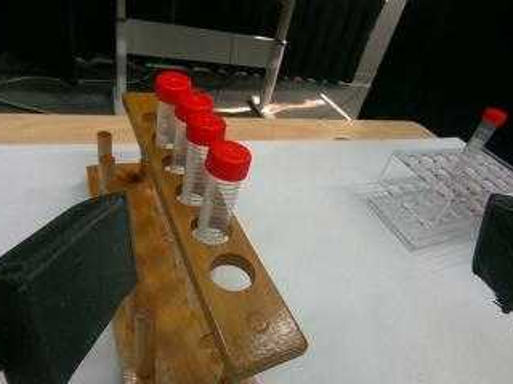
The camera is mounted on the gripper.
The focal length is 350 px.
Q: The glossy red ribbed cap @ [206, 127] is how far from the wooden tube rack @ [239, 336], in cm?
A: 10.1 centimetres
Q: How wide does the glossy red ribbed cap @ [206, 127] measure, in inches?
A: 0.8 inches
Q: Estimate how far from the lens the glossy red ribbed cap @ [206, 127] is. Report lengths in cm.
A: 17.7 centimetres
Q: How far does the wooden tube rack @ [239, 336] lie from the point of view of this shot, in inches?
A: 5.7 inches
